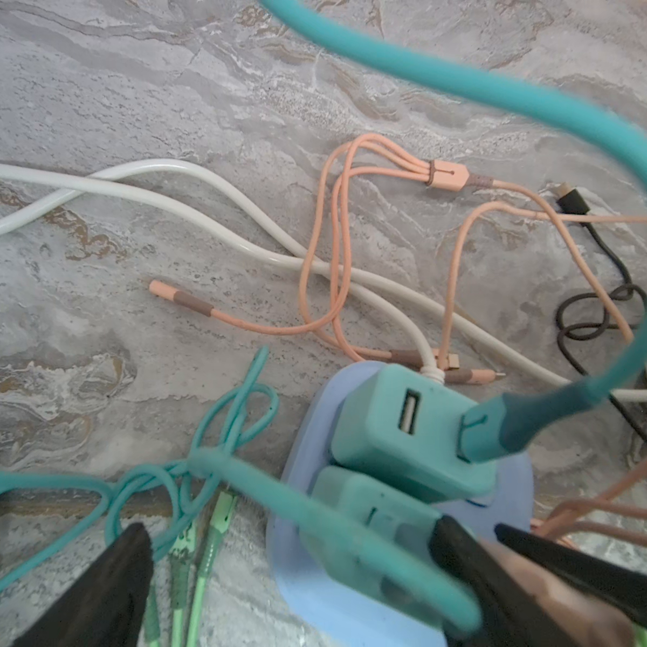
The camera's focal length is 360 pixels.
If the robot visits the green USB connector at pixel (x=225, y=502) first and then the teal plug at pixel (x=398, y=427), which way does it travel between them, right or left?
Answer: right
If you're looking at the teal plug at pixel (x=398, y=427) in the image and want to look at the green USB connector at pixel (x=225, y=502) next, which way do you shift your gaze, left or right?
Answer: left
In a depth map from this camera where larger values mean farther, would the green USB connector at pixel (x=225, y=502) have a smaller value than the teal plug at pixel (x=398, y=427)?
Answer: no
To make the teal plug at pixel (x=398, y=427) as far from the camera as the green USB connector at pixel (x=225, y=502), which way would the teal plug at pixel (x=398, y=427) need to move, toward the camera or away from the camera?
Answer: away from the camera
